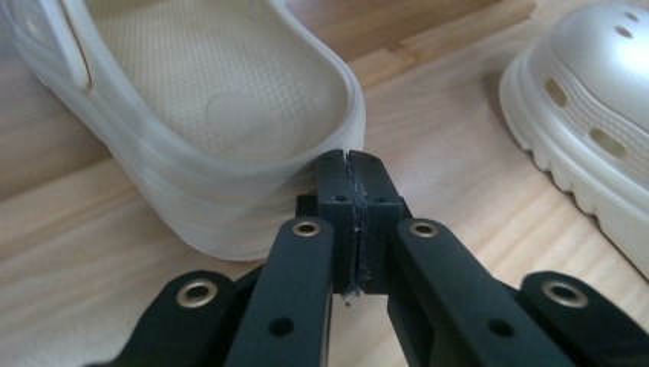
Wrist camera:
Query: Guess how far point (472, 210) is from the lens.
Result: around 17.1 centimetres
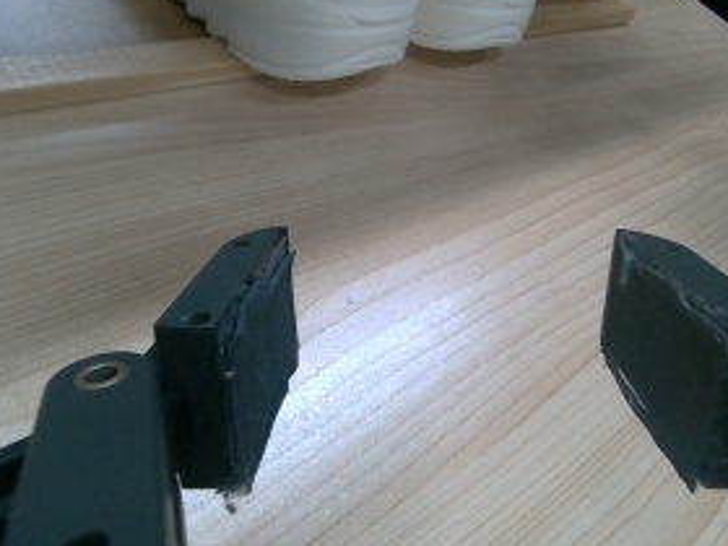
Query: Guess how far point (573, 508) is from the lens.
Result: around 17.6 centimetres
